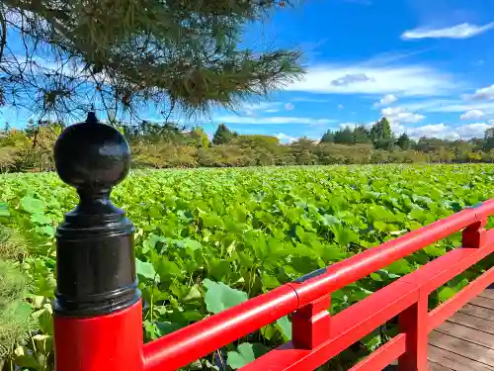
Operator: i need the depth for the red wooden post at (311, 324)
Roughly is fine.
Robot: 2.0 metres
Operator: i need the depth for the black post cap at (93, 225)
Roughly is fine.
Robot: 1.4 metres
Operator: i need the depth for point (51, 2)
Roughly is fine.
Robot: 1.6 metres
Operator: i need the depth for point (168, 75)
Roughly is fine.
Robot: 1.7 metres
Operator: i need the depth for point (102, 158)
Roughly is fine.
Robot: 1.4 metres
Operator: i need the depth for point (88, 229)
Roughly is fine.
Robot: 1.4 metres
